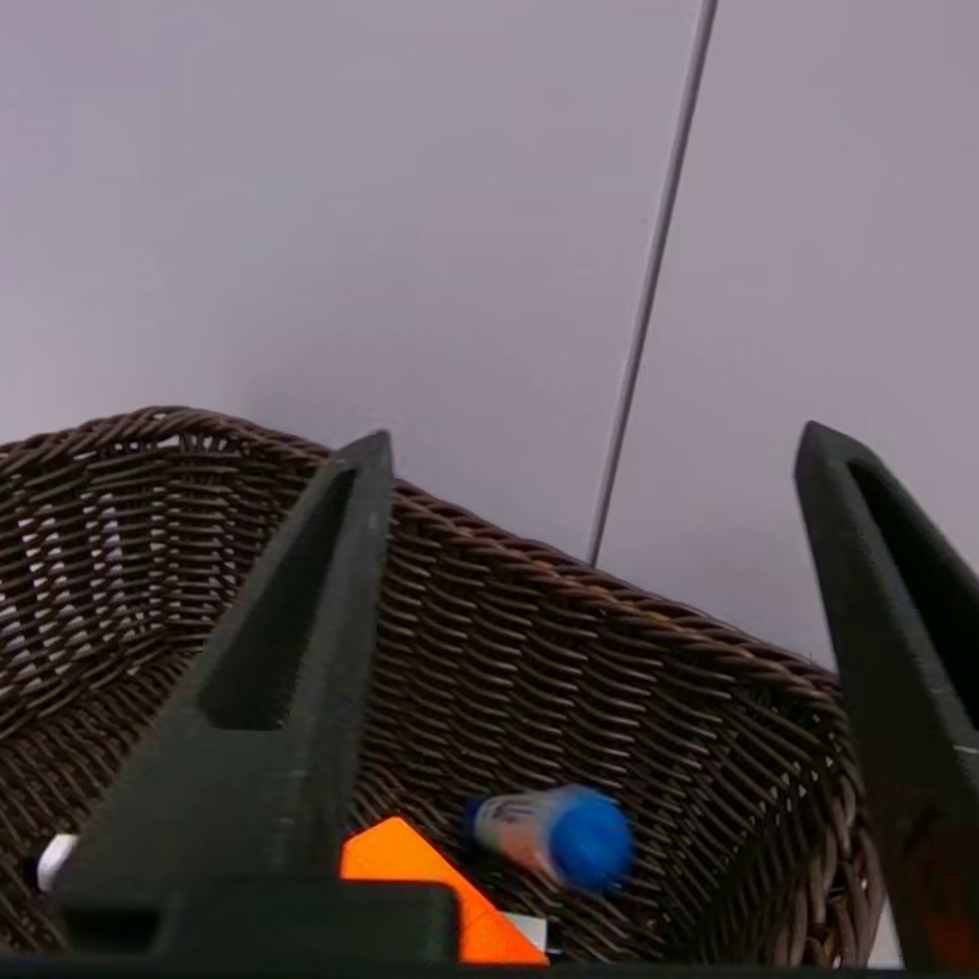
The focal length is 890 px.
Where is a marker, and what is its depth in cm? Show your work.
Position in the image: (554, 831)
Opposite edges: (534, 873), (578, 785)
Size in pixels = √((578 - 534)² + (873 - 785)²) = 98 px
Real size ≈ 2.9 cm
Distance from the camera = focal length × real size / size in pixels = 890 × 2.9 / 98 = 26.3 cm
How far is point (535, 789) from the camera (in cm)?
30.3
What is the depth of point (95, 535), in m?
0.338
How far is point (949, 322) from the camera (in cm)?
21.7
